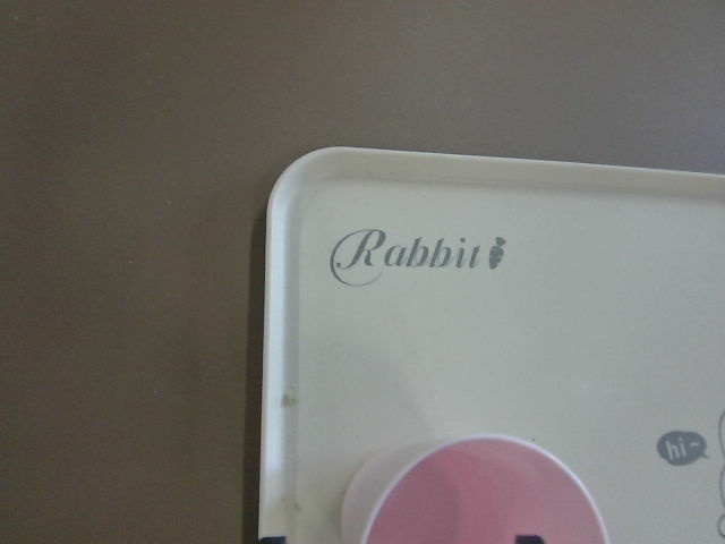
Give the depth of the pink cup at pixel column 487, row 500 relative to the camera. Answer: 22.9 centimeters or so.
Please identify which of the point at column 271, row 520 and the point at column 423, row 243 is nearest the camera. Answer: The point at column 271, row 520.
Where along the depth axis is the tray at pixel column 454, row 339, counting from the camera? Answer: 24.6 centimeters or so.
